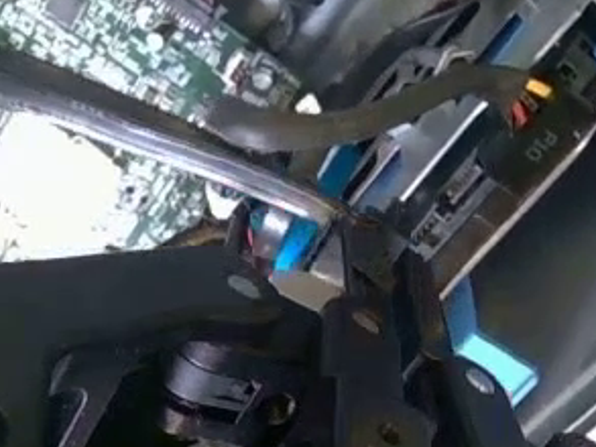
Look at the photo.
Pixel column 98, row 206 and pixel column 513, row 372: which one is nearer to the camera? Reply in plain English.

Looks like pixel column 513, row 372.

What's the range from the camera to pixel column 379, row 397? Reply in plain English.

I'd say 3.8 inches.

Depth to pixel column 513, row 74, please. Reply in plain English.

Maybe 6.2 inches.

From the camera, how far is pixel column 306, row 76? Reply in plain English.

The camera is 12.3 inches from pixel column 306, row 76.

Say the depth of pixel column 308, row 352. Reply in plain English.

About 4.3 inches.

